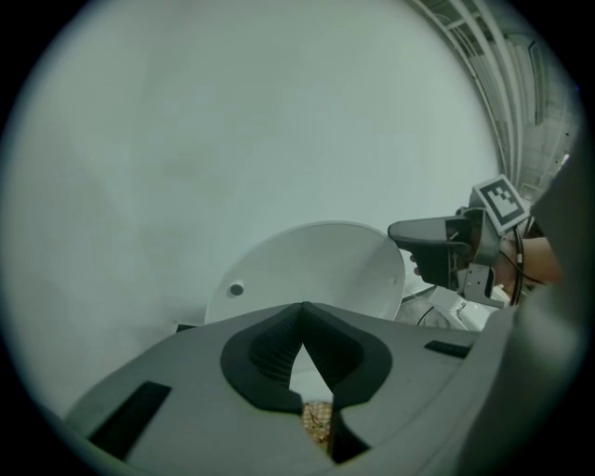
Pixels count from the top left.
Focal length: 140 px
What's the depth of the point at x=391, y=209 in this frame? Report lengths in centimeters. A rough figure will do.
54 centimeters.

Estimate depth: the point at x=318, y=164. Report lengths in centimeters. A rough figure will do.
Its depth is about 40 centimeters.

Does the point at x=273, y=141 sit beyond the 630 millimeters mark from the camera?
no

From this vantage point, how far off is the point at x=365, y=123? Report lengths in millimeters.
That's 371 millimeters.

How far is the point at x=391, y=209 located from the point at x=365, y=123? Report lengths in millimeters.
It's about 366 millimeters.

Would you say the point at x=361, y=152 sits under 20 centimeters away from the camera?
no

